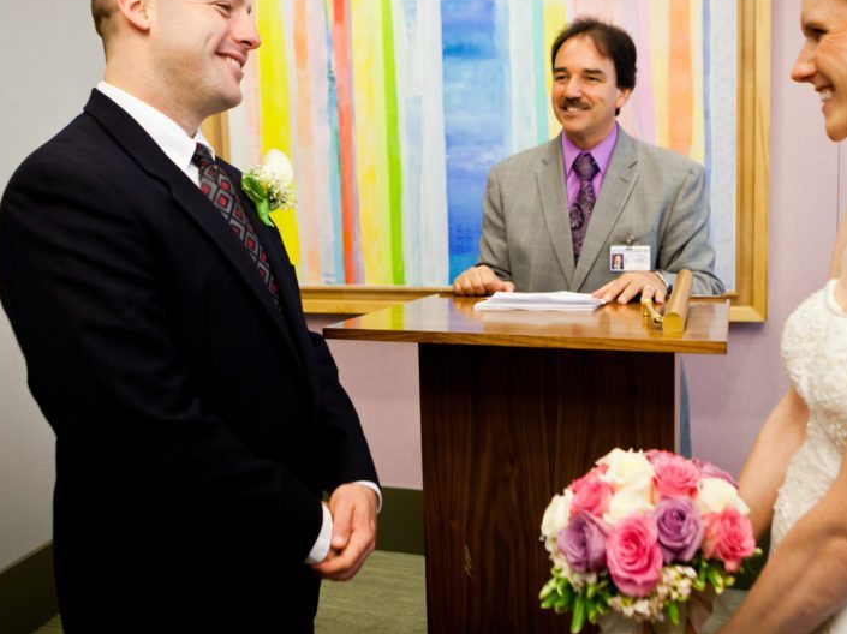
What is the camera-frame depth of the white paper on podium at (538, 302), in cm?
218.0
